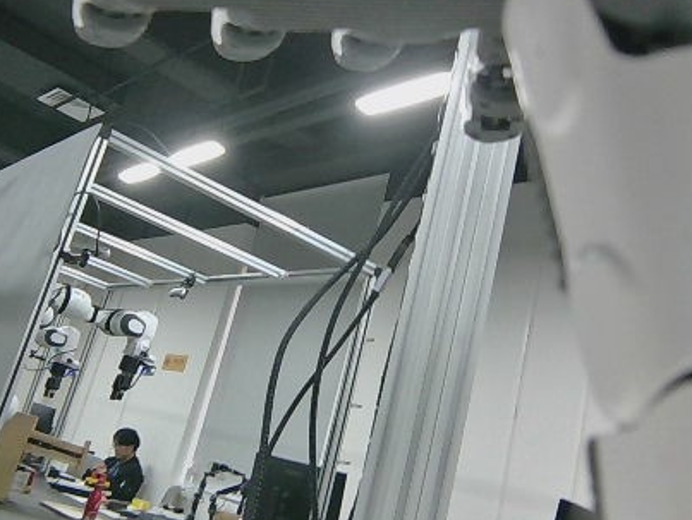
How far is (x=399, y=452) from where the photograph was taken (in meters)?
0.550

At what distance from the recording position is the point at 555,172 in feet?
0.300

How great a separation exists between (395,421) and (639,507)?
1.544 feet

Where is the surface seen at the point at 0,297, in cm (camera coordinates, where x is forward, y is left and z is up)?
(230.0, 102.3, -11.3)

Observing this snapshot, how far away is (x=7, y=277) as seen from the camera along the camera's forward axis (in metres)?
2.332

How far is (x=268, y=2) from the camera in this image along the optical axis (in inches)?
4.33

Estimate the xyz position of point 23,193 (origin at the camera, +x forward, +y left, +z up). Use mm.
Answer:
(2567, 1072, 222)

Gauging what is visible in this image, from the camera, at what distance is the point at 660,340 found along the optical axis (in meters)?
0.084

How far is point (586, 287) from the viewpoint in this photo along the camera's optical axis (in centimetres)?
9.1

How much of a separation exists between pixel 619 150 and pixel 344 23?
0.048m

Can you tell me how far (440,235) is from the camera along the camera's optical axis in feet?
1.970

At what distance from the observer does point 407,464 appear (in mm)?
549

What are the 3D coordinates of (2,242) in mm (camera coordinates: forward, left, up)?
(2507, 1113, 55)

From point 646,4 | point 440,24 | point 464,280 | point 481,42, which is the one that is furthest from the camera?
point 464,280

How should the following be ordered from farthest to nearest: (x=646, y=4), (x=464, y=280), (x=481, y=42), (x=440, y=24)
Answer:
(x=464, y=280)
(x=481, y=42)
(x=440, y=24)
(x=646, y=4)

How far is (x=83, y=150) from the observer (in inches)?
90.01

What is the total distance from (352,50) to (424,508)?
17.43 inches

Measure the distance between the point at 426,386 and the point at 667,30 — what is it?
498mm

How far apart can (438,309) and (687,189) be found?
508mm

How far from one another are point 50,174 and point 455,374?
2.135 meters

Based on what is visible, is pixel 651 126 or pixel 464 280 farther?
pixel 464 280

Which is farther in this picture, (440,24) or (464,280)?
(464,280)
